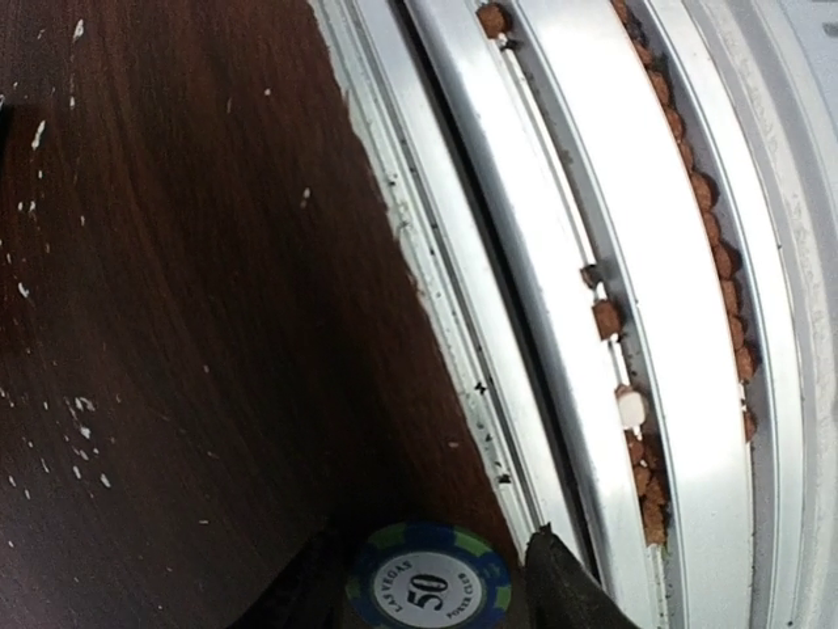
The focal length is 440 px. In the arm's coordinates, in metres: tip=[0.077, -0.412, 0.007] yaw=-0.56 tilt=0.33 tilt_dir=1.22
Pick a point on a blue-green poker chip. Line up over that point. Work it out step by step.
Blue-green poker chip: at (423, 575)
Where the gripper would land: (435, 553)
Gap right in the image: about -0.003 m
Gap up in the image: about -0.002 m
Image right, in the arm's axes = (cos(yaw), sin(yaw)) = (cos(-0.56), sin(-0.56)) = (0.847, -0.531)
Image up, in the arm's axes = (-sin(yaw), cos(yaw)) = (0.531, 0.847)
Move = gap right * image right + gap up * image up = -0.003 * (0.847, -0.531) + (-0.002) * (0.531, 0.847) = (-0.004, 0.000) m
Target = tip + move = (0.077, -0.412) + (-0.004, 0.000) = (0.073, -0.412) m
Distance to move = sqrt((-0.004)^2 + 0.000^2) = 0.004 m
Lined up before the move (within 0.02 m)? 0.004 < 0.02, so yes
